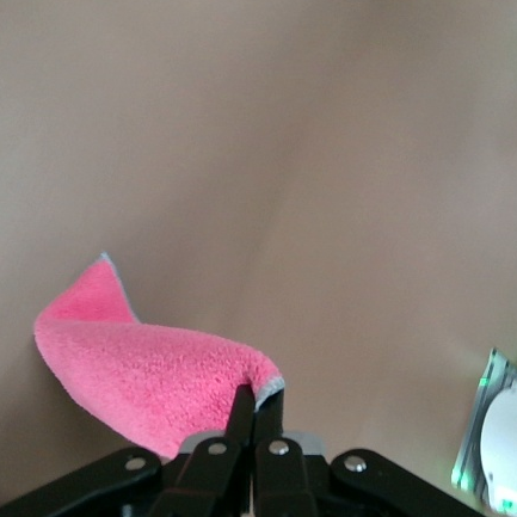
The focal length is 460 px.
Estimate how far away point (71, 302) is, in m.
0.363
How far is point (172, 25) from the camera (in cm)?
45.1
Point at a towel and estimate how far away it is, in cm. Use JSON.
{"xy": [160, 383], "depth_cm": 18.4}
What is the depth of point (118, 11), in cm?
42.2
